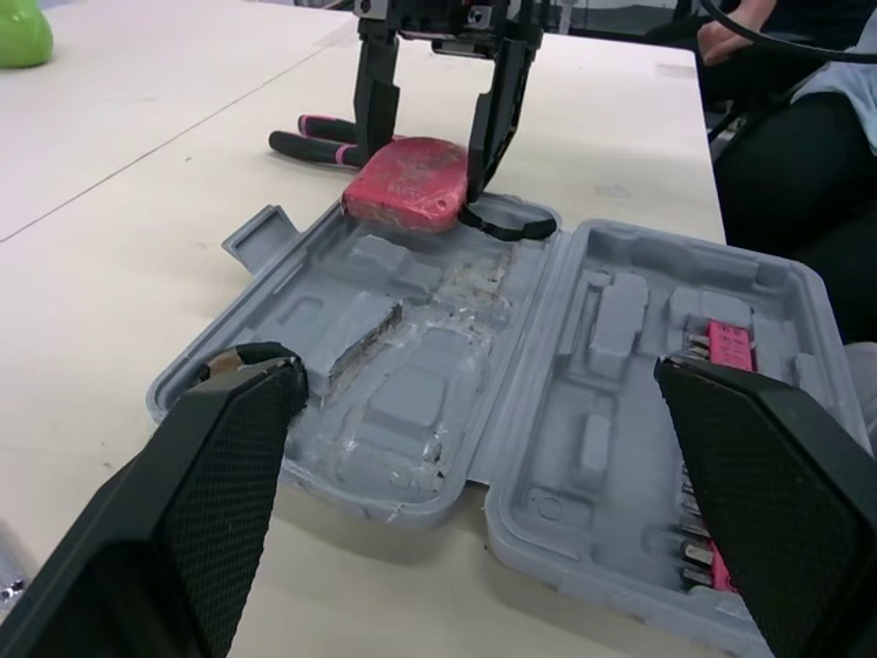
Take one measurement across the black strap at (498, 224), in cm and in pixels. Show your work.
Actual span ≈ 5.0 cm
Opposite edges: (460, 220), (554, 232)
Span in pixels = sqrt((554 - 460)^2 + (232 - 220)^2) = 95 px
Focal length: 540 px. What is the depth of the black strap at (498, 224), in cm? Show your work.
Distance = focal length * actual span / span in pixels = 540 * 5.0 / 95 = 28.4 cm
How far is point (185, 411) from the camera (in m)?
0.070
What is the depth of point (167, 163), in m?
0.383
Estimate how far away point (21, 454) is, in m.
0.202
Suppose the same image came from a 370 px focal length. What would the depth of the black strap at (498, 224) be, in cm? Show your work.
Distance = focal length * actual span / span in pixels = 370 * 5.0 / 95 = 19.5 cm
